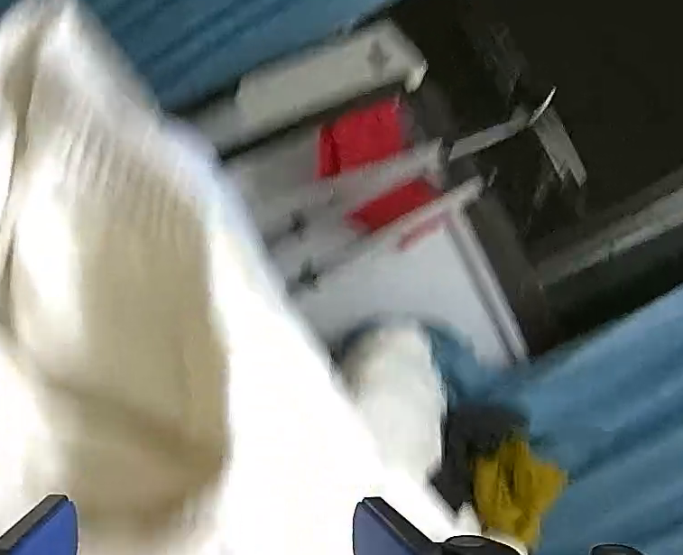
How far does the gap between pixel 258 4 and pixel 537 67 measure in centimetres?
75.8

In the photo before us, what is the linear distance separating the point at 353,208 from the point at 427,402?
483 millimetres

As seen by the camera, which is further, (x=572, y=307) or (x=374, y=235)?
(x=572, y=307)

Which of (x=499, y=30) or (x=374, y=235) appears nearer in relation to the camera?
(x=374, y=235)

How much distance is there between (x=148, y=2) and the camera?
162.3 centimetres

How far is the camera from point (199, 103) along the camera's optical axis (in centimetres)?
152.1

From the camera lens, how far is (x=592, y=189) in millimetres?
1787

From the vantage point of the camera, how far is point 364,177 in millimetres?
1404

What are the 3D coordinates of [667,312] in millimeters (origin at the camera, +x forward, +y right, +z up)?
(1486, 784, -66)

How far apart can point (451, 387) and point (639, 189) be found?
0.823m

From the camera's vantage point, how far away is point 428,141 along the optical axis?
1437 mm

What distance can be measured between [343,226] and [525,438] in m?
0.644

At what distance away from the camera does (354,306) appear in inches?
68.95

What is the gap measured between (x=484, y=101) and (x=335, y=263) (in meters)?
0.696

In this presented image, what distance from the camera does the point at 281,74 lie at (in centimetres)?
138.6

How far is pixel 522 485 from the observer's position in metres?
1.329

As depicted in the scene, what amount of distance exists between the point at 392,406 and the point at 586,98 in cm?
108.8

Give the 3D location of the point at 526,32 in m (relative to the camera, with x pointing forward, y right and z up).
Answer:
(1.727, 0.523, 0.669)

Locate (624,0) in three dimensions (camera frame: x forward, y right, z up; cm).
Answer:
(167.5, 81.9, 77.7)

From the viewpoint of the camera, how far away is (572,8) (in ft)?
5.580
